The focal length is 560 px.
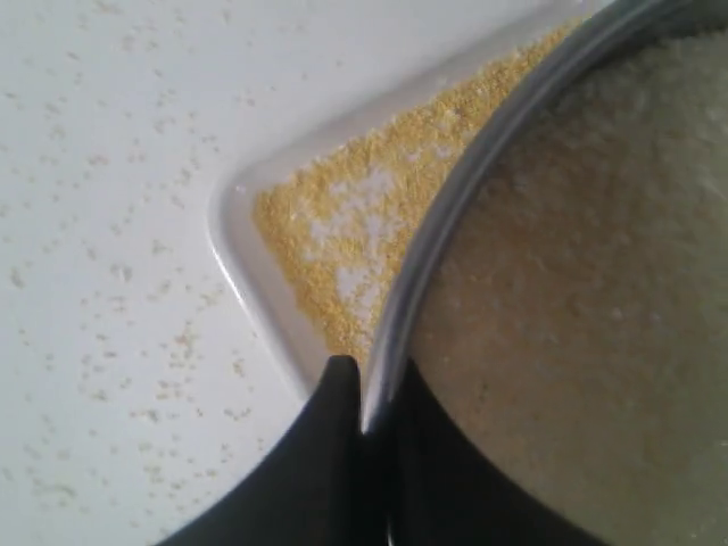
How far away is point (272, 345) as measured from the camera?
0.663 feet

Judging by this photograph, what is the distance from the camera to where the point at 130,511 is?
20.4 cm

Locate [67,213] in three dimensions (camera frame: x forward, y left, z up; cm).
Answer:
(21.4, 11.2, 1.3)

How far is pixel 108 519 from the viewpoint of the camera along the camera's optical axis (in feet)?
0.669

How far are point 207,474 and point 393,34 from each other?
0.596 ft

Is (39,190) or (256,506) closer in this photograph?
(256,506)

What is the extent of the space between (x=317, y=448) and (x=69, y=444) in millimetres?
166

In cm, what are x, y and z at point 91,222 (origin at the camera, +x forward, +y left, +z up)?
(21.4, 10.3, 1.0)

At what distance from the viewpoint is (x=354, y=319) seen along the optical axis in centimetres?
20.9

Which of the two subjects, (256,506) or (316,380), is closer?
(256,506)

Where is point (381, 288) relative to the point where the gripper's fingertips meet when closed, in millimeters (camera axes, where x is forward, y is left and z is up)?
(91, -6, 17)

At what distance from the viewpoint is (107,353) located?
210 mm

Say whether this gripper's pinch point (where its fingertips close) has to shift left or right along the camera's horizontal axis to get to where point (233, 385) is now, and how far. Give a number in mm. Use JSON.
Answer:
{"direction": "left", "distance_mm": 50}

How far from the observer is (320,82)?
0.725 ft

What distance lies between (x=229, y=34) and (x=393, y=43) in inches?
2.56

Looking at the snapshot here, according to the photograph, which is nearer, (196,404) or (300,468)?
(300,468)

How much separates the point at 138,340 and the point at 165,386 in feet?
0.065

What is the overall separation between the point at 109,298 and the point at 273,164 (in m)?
0.079

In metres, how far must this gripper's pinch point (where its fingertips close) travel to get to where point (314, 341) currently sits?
0.090

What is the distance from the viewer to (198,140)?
0.218 meters

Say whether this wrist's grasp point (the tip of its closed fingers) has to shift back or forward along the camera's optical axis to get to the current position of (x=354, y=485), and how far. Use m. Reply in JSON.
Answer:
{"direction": "back", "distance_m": 0.044}

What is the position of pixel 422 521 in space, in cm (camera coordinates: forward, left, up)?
(6.3, -0.7, -3.0)

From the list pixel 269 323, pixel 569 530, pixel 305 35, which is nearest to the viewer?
pixel 569 530

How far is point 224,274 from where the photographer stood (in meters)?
0.205

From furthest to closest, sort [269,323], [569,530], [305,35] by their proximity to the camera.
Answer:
[305,35], [269,323], [569,530]

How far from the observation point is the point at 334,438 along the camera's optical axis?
0.083m

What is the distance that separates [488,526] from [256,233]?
0.529ft
